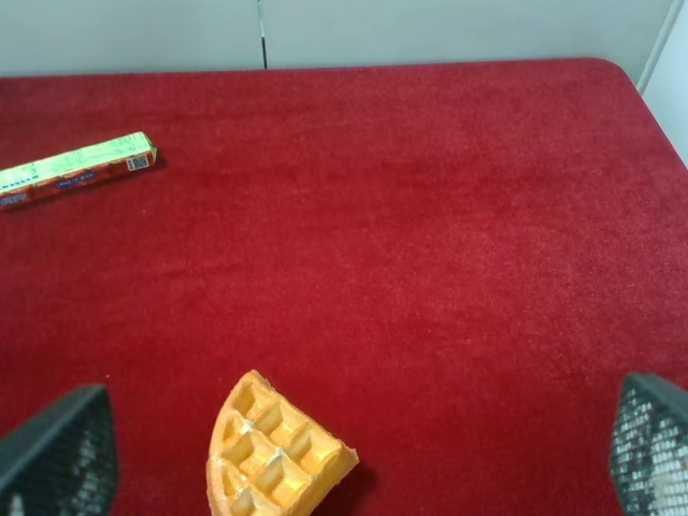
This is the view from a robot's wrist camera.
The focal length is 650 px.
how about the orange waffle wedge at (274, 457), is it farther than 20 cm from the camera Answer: Yes.
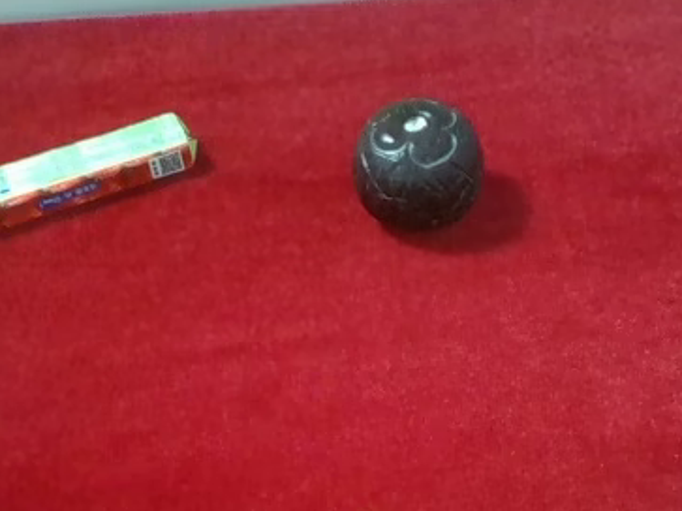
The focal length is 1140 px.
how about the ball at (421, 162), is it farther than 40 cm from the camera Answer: Yes.
